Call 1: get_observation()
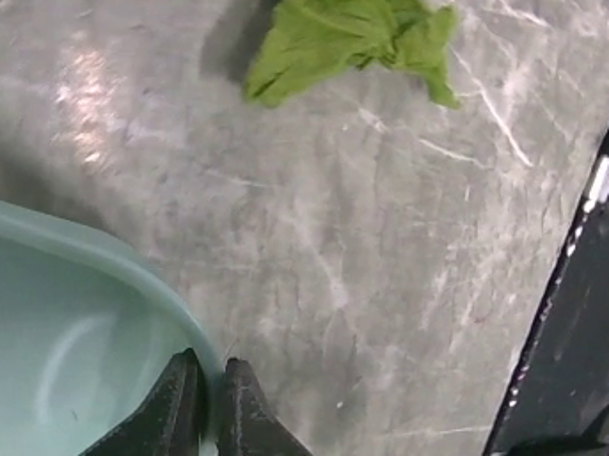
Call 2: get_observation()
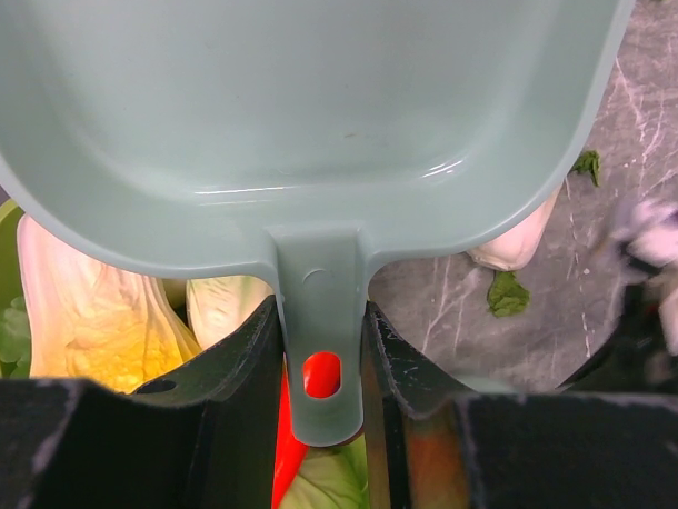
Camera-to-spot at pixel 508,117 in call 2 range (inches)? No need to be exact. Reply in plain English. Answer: About 5 inches from the camera.
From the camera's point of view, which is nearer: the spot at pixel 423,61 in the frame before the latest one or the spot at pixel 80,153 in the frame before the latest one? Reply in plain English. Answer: The spot at pixel 80,153 in the frame before the latest one.
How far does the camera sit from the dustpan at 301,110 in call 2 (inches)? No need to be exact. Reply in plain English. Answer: 5 inches.
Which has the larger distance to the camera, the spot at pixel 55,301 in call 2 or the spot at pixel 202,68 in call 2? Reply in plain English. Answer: That's the spot at pixel 55,301 in call 2.
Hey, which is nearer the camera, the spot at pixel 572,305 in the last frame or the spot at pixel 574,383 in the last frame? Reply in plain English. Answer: Should be the spot at pixel 574,383 in the last frame.
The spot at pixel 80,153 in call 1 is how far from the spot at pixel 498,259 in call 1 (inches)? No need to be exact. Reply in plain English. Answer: About 6 inches.
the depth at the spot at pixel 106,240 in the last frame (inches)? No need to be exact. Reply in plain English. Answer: Depth: 4 inches.
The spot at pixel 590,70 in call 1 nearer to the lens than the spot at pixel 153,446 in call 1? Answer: No
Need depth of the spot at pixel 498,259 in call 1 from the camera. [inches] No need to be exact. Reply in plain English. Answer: Somewhere near 9 inches.
